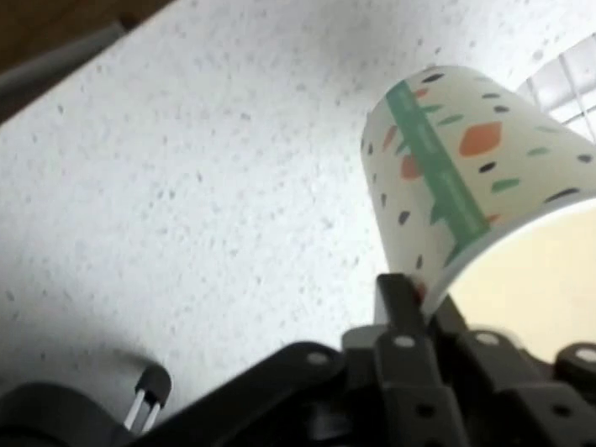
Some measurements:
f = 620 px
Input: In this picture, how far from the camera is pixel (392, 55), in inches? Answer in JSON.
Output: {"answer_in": 10.2}
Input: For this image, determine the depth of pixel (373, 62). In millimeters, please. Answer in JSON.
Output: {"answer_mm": 262}
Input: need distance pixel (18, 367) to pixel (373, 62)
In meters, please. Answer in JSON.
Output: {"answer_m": 0.269}
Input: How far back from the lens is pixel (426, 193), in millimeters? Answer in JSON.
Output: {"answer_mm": 163}
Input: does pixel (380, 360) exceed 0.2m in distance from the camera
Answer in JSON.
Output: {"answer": false}
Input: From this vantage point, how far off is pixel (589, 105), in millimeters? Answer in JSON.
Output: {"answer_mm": 490}
